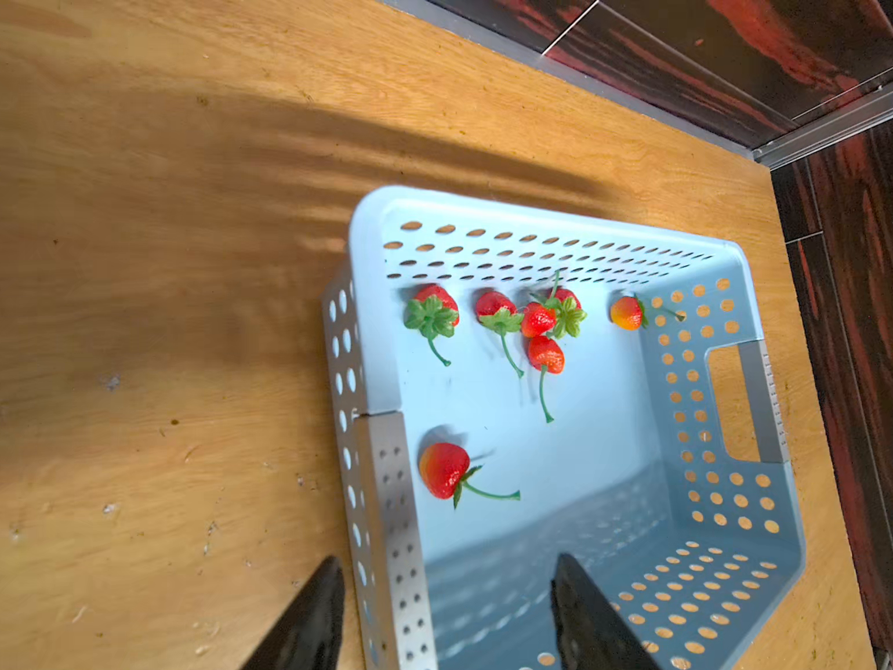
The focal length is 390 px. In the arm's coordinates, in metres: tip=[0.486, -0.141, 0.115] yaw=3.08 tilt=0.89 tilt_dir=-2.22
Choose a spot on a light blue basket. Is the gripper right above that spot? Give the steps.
Light blue basket: at (388, 482)
Spot straight below the gripper: (398, 554)
Error right in the image: about -0.004 m
Error up in the image: about 0.018 m
Image right, in the arm's axes = (cos(yaw), sin(yaw)) = (cos(3.08), sin(3.08)) = (-0.998, 0.062)
Image up, in the arm's axes = (-sin(yaw), cos(yaw)) = (-0.062, -0.998)
Move = error right * image right + error up * image up = -0.004 * (-0.998, 0.062) + 0.018 * (-0.062, -0.998) = (0.003, -0.018) m
Target = tip + move = (0.486, -0.141) + (0.003, -0.018) = (0.489, -0.159) m
Distance to move = sqrt(0.003^2 + (-0.018)^2) = 0.018 m
Lined up (within 0.02 m)? 0.018 < 0.02, so yes
